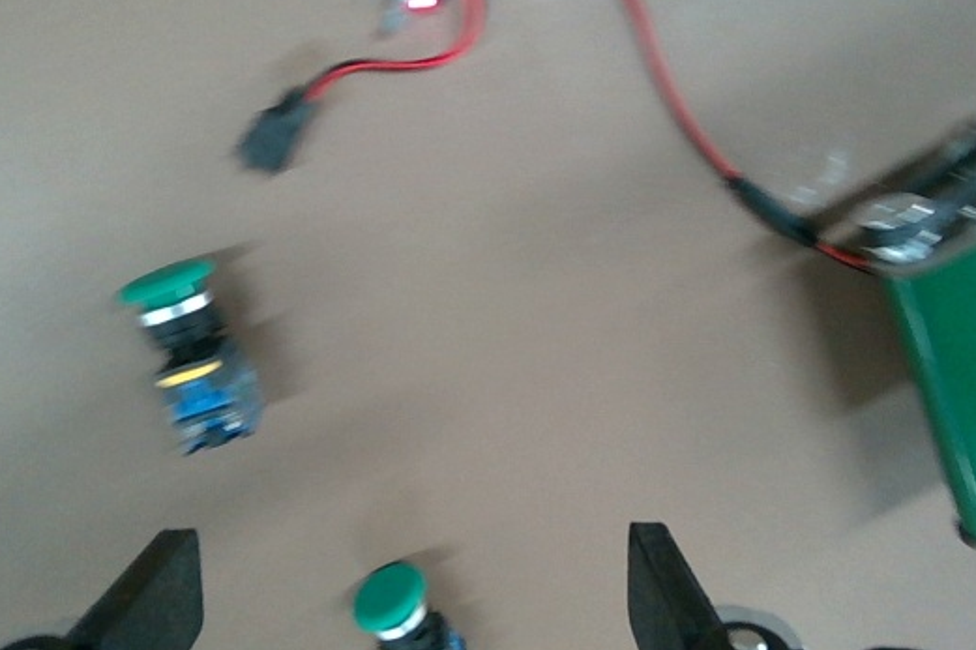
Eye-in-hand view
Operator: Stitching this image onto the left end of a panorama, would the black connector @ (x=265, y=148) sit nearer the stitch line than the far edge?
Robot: No.
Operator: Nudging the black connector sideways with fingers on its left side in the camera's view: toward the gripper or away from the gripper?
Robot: Toward the gripper.
